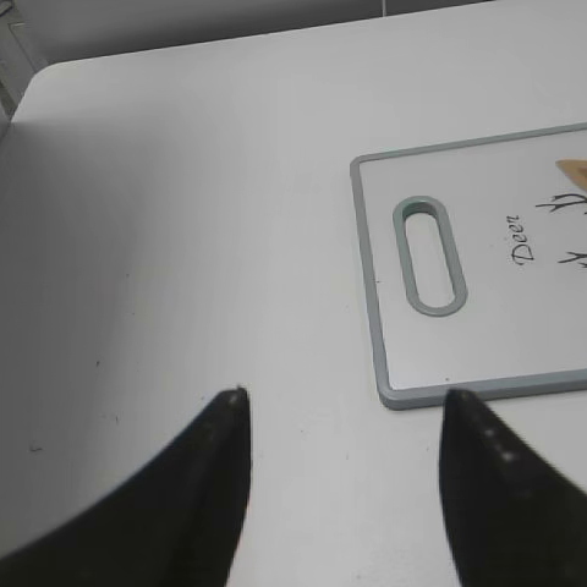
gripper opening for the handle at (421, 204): 4.0 centimeters
